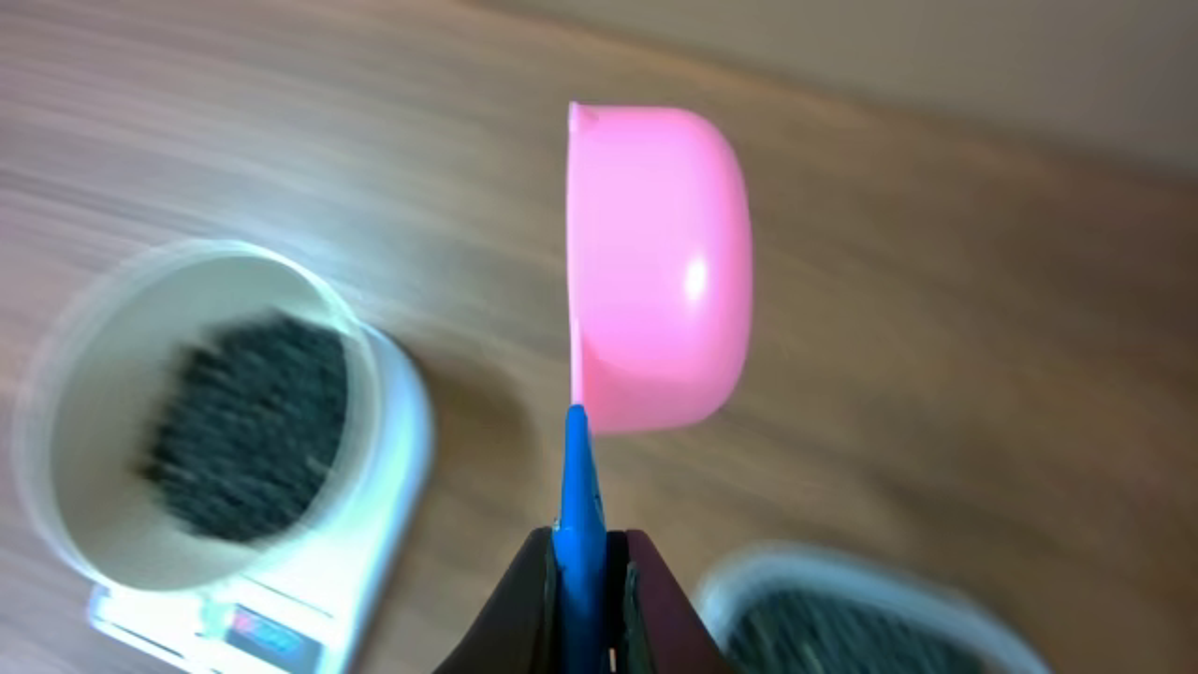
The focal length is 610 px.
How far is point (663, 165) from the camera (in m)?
0.109
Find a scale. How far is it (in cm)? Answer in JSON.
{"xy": [281, 618], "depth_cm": 34.0}
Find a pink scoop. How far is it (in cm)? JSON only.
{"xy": [659, 236], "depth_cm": 10.5}
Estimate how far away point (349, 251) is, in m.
0.414
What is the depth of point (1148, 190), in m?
0.375
